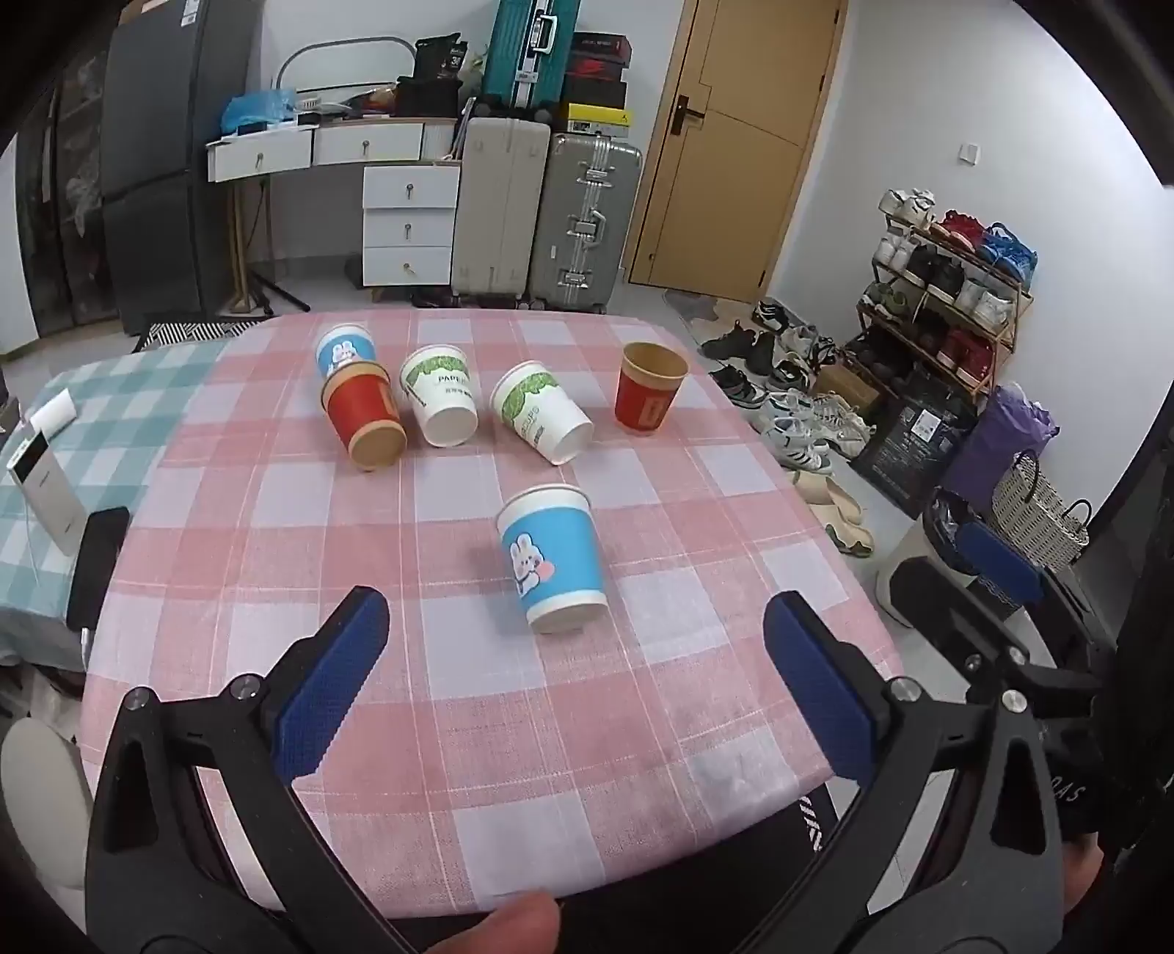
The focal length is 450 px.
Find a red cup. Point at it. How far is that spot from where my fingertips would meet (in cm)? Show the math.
Where the fingertips would meet: at (574, 580), depth: about 13.1 cm
Red cup: at (650, 402), depth: about 46.6 cm
Forward = object depth - fingertip depth = 46.6 - 13.1 = 33.5 cm
Right of the fingertips: about 7.9 cm
Down from the fingertips: about -9.8 cm
Total distance = sqrt(forward^2 + right^2 + down^2) = sqrt(33.5^2 + 7.9^2 + (-9.8)^2) = 35.8 cm
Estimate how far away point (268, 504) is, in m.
0.330
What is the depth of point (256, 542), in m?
0.300
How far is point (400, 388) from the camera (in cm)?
48.5
